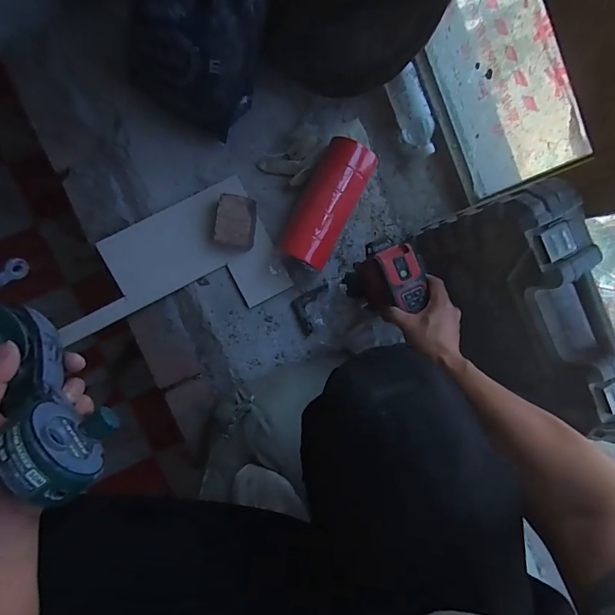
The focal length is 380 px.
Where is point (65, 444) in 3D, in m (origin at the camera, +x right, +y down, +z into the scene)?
(-0.168, 0.095, 0.262)

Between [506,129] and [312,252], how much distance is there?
384 millimetres

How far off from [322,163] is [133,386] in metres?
0.90

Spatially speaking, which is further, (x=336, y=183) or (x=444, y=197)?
(x=444, y=197)

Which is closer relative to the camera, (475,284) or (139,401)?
(475,284)

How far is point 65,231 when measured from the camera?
119.7 centimetres

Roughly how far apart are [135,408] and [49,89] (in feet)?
2.87

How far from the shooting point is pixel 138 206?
0.76 meters

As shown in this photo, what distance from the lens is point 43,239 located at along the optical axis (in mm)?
1192

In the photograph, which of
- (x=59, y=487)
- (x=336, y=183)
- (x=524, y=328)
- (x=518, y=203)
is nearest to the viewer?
(x=59, y=487)

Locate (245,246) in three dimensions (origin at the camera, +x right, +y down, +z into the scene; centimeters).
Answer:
(-11.8, -11.6, 71.7)

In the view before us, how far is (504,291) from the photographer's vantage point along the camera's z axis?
0.57m

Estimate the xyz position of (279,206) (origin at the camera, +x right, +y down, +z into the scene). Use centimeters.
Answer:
(-5.7, -20.4, 76.5)

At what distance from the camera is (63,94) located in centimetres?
71.4

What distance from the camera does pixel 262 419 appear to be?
2.214 feet

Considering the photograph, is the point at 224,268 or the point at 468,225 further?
the point at 224,268

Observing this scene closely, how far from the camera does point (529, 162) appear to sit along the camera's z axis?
61.8cm

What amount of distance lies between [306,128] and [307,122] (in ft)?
0.05

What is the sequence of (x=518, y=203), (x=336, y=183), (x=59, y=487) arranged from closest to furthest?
(x=59, y=487), (x=518, y=203), (x=336, y=183)

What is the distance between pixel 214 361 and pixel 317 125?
0.52 meters

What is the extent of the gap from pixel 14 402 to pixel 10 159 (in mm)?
1225

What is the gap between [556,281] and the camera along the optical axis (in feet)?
1.59

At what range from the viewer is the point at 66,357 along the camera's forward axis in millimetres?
321
